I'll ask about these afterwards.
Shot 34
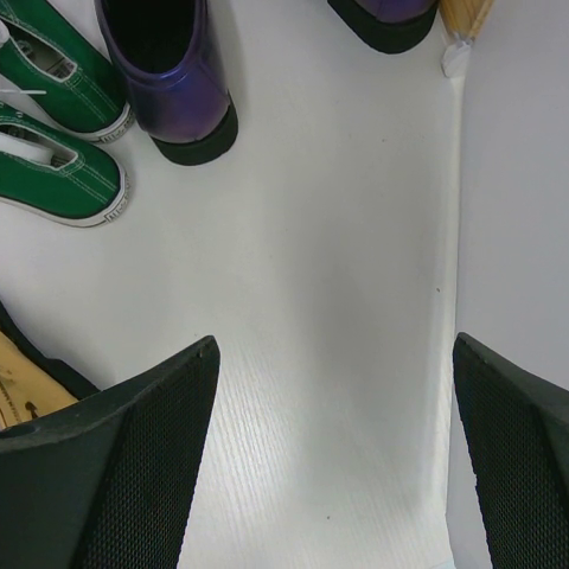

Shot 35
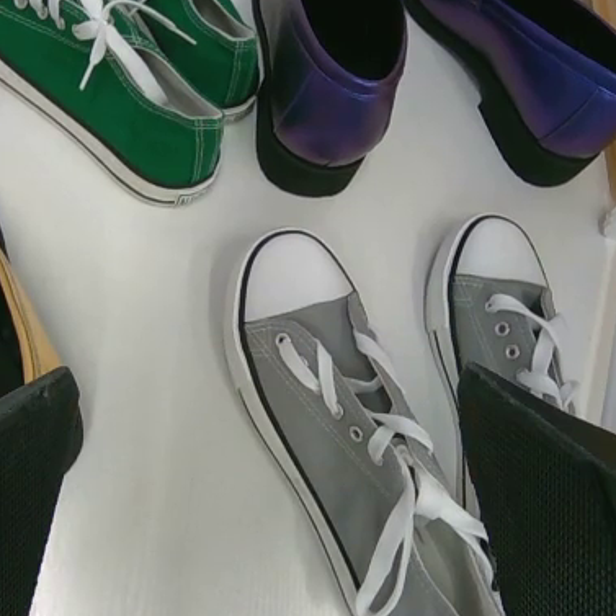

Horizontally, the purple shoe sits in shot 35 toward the right.
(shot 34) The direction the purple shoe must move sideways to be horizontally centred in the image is right.
